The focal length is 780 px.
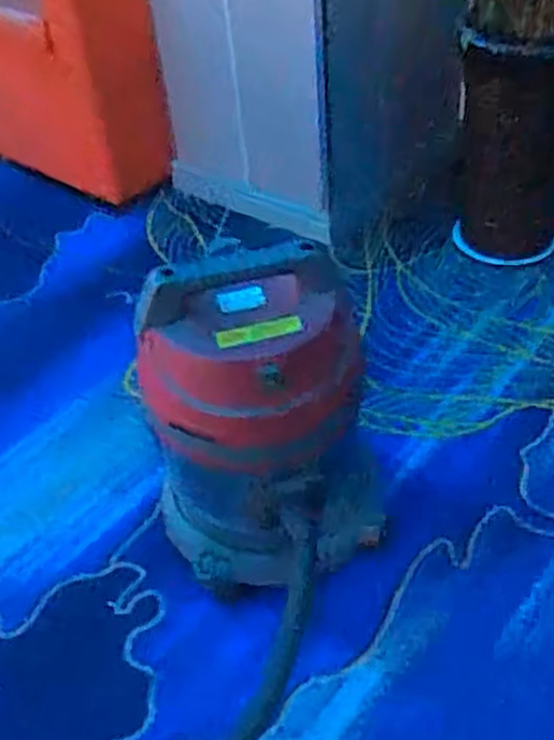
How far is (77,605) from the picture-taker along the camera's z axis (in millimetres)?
1248

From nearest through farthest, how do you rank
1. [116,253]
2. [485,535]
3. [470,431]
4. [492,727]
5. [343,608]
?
[492,727] → [343,608] → [485,535] → [470,431] → [116,253]

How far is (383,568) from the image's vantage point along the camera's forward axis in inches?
48.08

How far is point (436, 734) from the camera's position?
103.8 cm

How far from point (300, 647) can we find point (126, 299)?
978 millimetres

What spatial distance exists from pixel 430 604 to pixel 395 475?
25.7cm

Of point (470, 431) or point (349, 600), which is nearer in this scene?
point (349, 600)

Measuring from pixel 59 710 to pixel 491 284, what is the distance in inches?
48.60

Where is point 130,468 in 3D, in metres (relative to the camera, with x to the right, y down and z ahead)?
(-0.262, 0.176, 1.408)

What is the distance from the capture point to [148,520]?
130.1 cm

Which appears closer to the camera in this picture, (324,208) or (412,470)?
(412,470)

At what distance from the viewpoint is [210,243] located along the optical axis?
217.2 cm

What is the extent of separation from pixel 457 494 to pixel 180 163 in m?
1.258

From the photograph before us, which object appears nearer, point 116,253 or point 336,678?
point 336,678

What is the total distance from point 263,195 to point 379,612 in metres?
1.195

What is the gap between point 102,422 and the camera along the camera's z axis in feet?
4.965

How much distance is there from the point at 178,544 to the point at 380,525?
332mm

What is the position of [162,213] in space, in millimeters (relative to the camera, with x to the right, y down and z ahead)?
(-306, -419, 2133)

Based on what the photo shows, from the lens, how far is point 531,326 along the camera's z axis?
1673mm

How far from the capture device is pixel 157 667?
1.162 meters

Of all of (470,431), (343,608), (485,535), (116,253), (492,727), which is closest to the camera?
(492,727)

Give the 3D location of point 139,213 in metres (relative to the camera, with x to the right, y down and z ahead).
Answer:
(-0.359, -0.408, 2.079)

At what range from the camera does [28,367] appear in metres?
1.679
